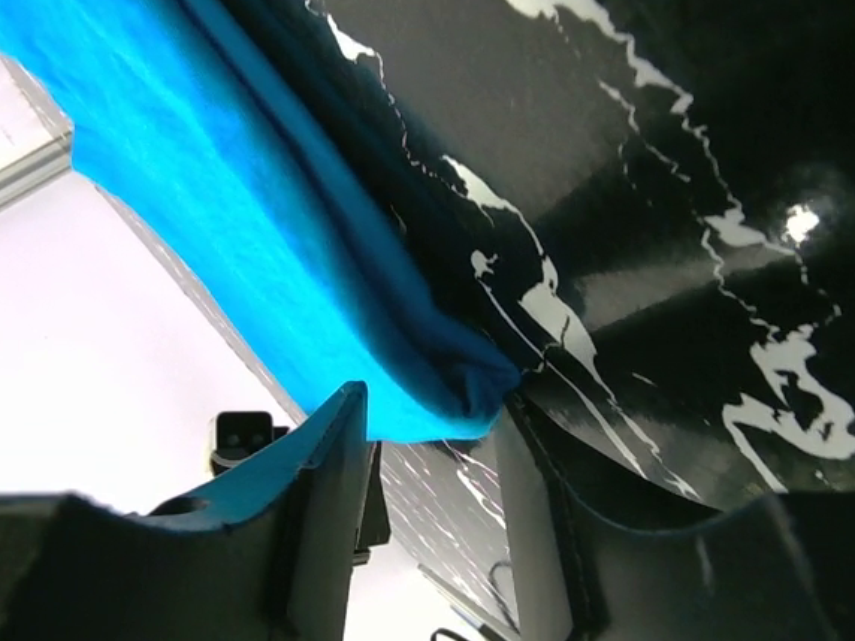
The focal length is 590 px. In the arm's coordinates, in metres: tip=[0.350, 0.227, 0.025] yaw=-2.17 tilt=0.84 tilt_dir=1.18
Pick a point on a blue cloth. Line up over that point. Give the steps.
Blue cloth: at (349, 319)
Where the gripper would land: (474, 360)
Gap right in the picture ≈ -0.017 m
Gap up in the picture ≈ 0.026 m
Picture right, in the arm's axes = (cos(yaw), sin(yaw)) = (cos(-2.17), sin(-2.17)) = (-0.564, -0.826)
Picture up, in the arm's axes = (-sin(yaw), cos(yaw)) = (0.826, -0.564)
Move = gap right × picture right + gap up × picture up = -0.017 × (-0.564, -0.826) + 0.026 × (0.826, -0.564) = (0.031, -0.001) m
Goal = tip + move = (0.350, 0.227) + (0.031, -0.001) = (0.381, 0.226) m
Length of the move = √(0.031² + (-0.001)²) = 0.031 m
Lined up to begin with (within 0.02 m)? 0.031 ≥ 0.02, so no
